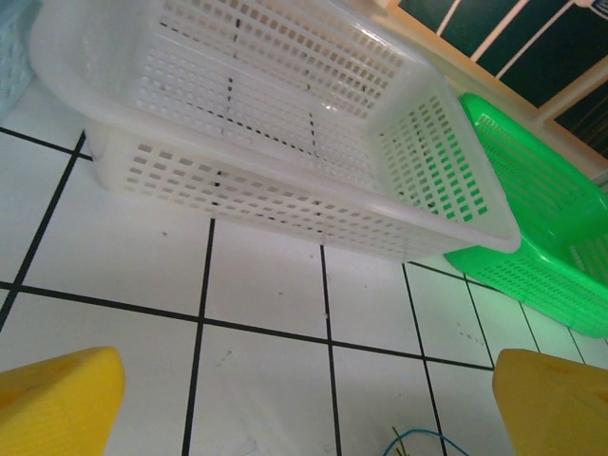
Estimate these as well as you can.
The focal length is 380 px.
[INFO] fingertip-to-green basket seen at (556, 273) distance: 35.3 cm
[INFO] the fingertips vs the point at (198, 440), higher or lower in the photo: higher
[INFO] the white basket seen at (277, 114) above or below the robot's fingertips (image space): above
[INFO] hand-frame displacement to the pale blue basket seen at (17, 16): left: 14.8 cm, up: 8.5 cm and forward: 15.0 cm
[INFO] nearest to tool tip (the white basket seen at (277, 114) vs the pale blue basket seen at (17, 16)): the pale blue basket
